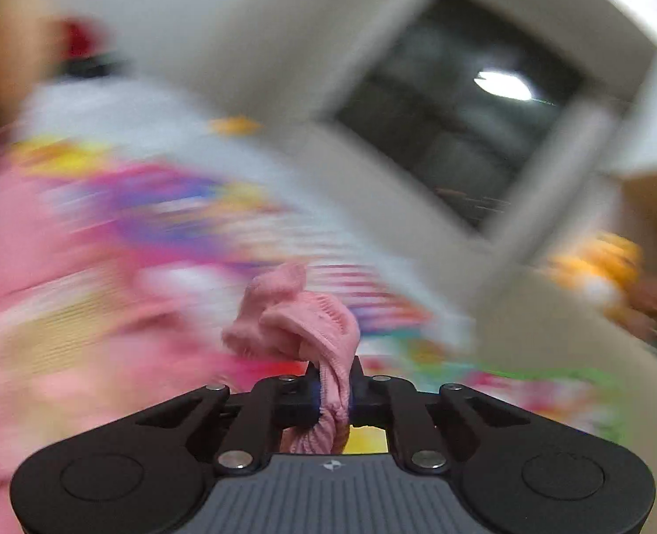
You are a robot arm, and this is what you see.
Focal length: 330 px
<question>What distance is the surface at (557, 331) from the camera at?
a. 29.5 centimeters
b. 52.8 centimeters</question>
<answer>b.</answer>
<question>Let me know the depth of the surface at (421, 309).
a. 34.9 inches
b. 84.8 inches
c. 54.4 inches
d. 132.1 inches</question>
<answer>a.</answer>
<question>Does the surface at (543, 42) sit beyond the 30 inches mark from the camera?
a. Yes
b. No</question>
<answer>a.</answer>
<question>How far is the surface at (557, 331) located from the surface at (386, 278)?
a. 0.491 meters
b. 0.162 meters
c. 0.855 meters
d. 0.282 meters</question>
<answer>a.</answer>
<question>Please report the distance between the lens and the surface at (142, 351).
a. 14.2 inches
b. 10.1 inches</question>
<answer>b.</answer>
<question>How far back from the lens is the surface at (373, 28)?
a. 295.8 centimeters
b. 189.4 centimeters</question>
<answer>b.</answer>
